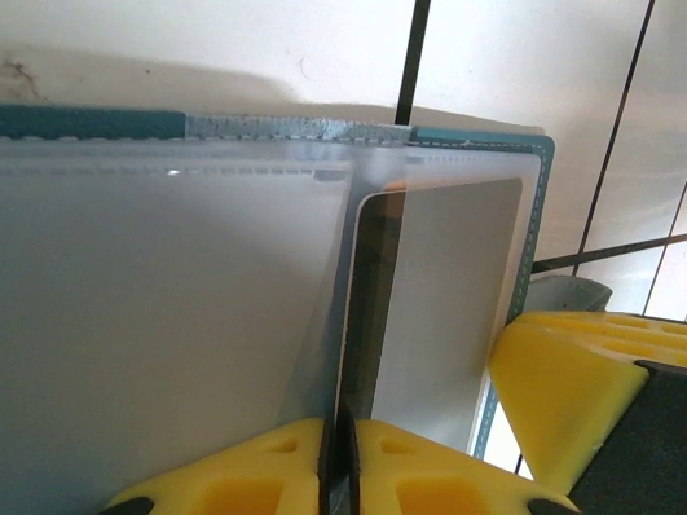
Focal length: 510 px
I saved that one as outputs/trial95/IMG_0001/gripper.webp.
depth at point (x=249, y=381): 73 millimeters.
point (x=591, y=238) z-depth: 173 millimeters.
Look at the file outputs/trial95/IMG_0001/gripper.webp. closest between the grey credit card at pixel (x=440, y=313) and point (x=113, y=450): Point (x=113, y=450).
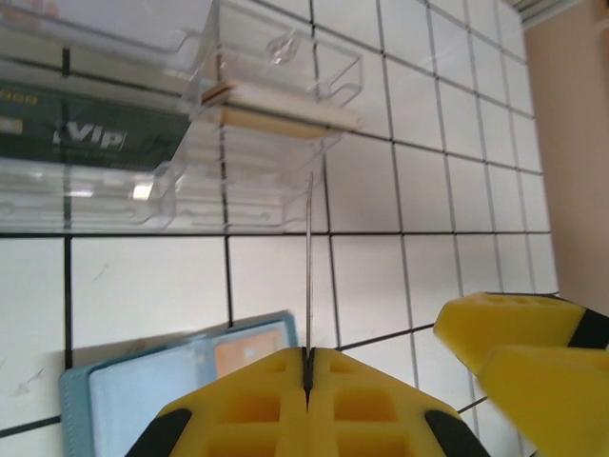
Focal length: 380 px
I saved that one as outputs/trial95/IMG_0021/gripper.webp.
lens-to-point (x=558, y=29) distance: 679 millimeters.
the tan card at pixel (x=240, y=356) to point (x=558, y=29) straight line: 800 millimeters.
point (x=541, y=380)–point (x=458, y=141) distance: 436 millimeters.
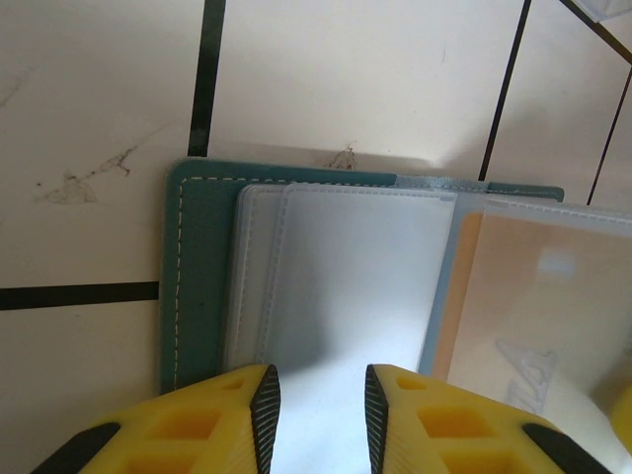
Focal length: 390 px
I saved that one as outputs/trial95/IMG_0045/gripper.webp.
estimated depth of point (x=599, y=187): 197 millimeters.
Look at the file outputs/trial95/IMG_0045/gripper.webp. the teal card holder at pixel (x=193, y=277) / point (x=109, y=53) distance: 42 millimeters.
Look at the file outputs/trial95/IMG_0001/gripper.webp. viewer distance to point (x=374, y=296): 85 millimeters.
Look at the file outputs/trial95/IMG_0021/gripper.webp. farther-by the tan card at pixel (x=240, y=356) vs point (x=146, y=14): 91 millimeters.
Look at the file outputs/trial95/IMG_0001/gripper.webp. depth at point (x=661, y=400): 95 millimeters.
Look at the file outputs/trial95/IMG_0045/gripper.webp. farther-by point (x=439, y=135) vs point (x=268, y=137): 32 millimeters.
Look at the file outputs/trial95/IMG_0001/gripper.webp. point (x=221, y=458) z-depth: 74 millimeters.
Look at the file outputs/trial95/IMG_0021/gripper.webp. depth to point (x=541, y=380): 103 millimeters.
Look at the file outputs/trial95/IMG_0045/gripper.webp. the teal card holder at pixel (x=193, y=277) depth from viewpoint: 78 millimeters.
